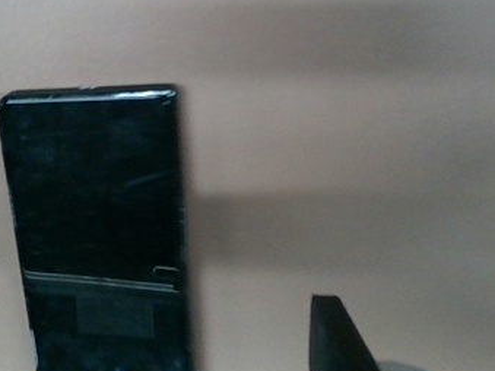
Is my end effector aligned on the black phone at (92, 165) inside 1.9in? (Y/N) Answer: Y.
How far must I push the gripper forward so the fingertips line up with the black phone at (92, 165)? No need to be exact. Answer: 7cm.
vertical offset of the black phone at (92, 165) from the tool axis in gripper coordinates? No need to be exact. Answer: 3cm up.
